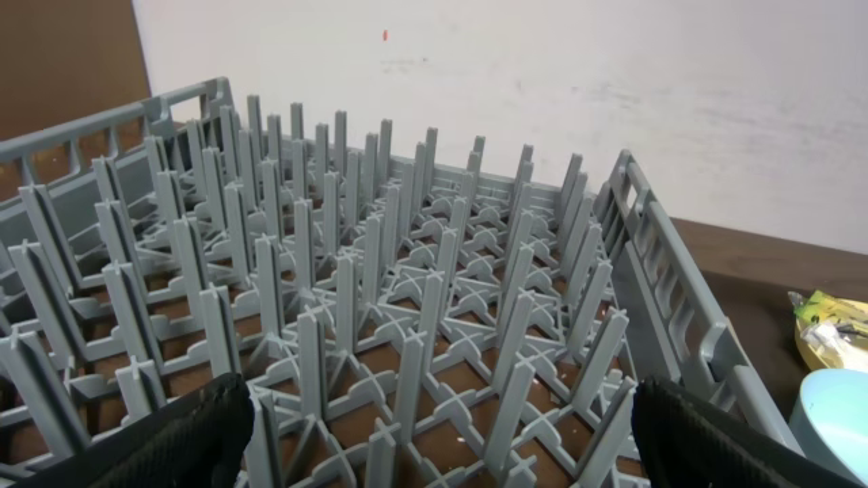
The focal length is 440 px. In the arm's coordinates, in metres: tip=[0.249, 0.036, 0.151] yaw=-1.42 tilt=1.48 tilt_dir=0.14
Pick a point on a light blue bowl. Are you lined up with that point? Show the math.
Light blue bowl: at (830, 412)
Going straight down, the gripper lands: below the image
Gap right in the image ≈ 0.287 m
Gap up in the image ≈ 0.130 m
Image right, in the arm's axes = (cos(yaw), sin(yaw)) = (cos(-1.42), sin(-1.42)) = (0.150, -0.989)
Image up, in the arm's axes = (-sin(yaw), cos(yaw)) = (0.989, 0.150)
Move = gap right * image right + gap up * image up = 0.287 * (0.150, -0.989) + 0.130 * (0.989, 0.150) = (0.172, -0.264) m
Goal = tip + move = (0.249, 0.036) + (0.172, -0.264) = (0.421, -0.228) m
Distance to move = sqrt(0.172^2 + (-0.264)^2) = 0.315 m
Lined up (within 0.02 m)? 0.315 >= 0.02, so no
